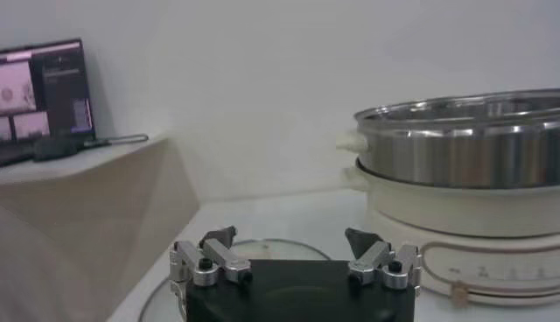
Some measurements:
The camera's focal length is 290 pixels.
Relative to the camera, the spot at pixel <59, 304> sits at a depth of 89.7 cm.
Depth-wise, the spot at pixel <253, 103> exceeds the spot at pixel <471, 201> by 42.3 cm.
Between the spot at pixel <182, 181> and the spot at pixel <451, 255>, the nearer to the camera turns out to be the spot at pixel <451, 255>.
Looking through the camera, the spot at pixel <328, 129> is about 71.8 cm away.
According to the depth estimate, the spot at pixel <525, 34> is 61.8 cm from the camera.
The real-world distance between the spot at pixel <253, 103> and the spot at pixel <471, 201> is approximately 53.3 cm.
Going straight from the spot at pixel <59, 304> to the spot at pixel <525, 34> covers 145.2 cm.
